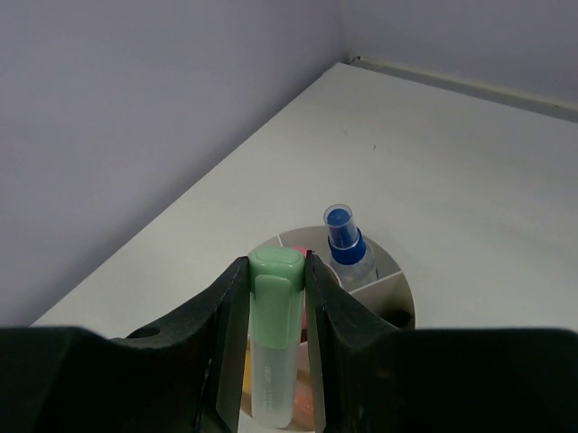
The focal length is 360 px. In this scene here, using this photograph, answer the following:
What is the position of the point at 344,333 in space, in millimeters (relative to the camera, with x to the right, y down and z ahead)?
(11, 23, 72)

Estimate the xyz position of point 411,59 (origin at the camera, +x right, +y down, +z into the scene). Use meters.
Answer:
(0.185, -0.244, 0.544)

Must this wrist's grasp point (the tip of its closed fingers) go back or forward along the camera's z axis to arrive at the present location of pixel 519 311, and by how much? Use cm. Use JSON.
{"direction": "forward", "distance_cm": 13.9}

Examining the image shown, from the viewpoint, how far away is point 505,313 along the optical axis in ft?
0.953

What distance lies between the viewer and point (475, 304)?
0.990 feet

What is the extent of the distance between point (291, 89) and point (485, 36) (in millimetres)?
276

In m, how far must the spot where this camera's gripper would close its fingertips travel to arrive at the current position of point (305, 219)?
0.263

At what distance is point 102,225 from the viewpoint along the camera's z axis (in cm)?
46.0

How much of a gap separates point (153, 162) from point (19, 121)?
0.492 feet

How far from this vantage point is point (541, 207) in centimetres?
33.7

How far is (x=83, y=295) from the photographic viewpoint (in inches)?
17.46

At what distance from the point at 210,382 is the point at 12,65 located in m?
0.400

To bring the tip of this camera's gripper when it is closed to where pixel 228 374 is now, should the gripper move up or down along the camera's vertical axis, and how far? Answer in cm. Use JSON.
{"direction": "down", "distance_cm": 2.1}

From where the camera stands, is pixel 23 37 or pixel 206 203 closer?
pixel 23 37

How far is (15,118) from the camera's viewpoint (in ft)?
1.151

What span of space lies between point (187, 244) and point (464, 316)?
313 mm

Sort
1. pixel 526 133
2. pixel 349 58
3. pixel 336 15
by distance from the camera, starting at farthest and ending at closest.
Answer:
pixel 349 58 → pixel 336 15 → pixel 526 133

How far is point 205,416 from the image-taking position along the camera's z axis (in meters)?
0.069

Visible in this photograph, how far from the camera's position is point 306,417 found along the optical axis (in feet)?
0.657

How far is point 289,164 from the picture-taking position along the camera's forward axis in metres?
0.473

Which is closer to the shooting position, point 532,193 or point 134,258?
point 532,193

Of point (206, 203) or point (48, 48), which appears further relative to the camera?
point (206, 203)

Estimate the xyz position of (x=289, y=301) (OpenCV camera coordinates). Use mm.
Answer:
(-1, 33, 144)

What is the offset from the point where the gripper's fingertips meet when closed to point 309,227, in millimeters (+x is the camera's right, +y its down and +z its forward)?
(20, -12, 143)

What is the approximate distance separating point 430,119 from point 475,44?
119 millimetres

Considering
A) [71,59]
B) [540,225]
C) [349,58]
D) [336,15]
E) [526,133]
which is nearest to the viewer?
[540,225]

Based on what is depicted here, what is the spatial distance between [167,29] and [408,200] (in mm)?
337
